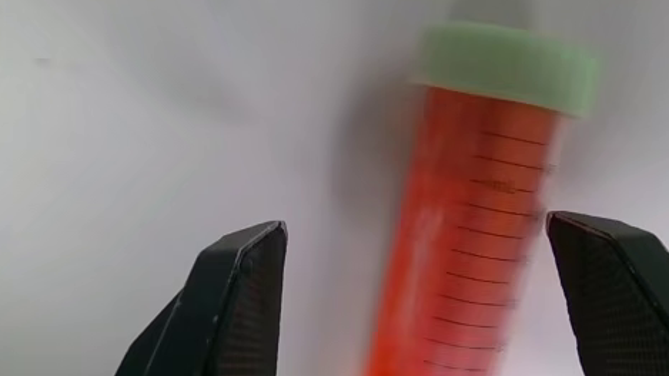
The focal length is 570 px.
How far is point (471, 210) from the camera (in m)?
0.105
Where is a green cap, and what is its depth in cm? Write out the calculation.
Location: (512, 64)
Edge pixels: (501, 99), (517, 28)
Size in the image = sqrt((517 - 501)**2 + (99 - 28)**2) = 73 px
Actual size ~ 1.2 cm
Distance = focal length * actual size / size in the image = 570 * 1.2 / 73 = 9.4 cm
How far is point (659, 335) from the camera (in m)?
0.067
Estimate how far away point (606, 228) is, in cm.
9.0
